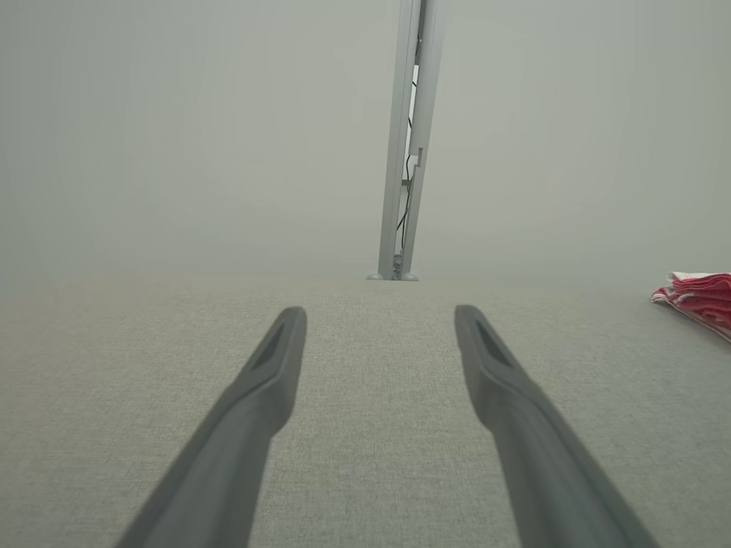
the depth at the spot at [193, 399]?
About 26 centimeters.
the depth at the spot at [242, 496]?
About 6 centimeters.
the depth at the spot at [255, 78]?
About 64 centimeters.
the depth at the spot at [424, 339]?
About 35 centimeters.
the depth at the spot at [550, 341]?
About 36 centimeters.
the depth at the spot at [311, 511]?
About 20 centimeters.
